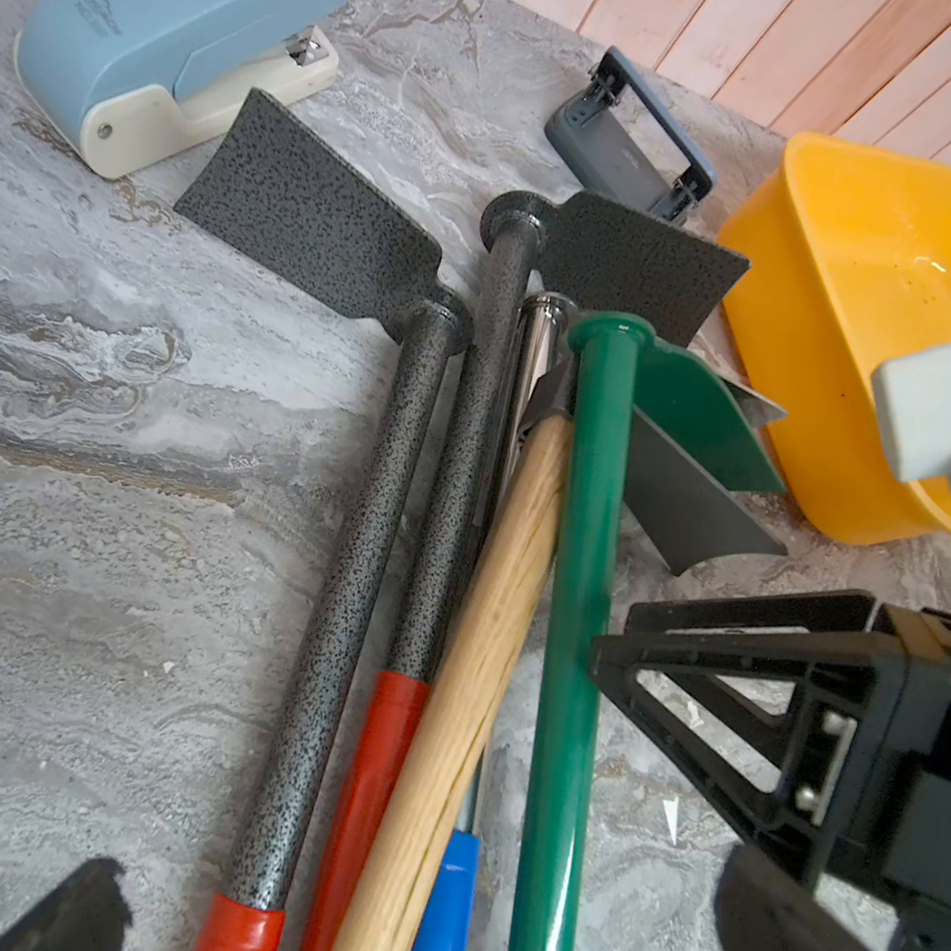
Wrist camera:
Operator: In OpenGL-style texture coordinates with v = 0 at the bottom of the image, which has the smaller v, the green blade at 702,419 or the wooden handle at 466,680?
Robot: the wooden handle
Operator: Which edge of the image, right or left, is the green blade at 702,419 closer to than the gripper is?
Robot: right
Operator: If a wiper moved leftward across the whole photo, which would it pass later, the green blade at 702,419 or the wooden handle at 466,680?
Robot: the wooden handle
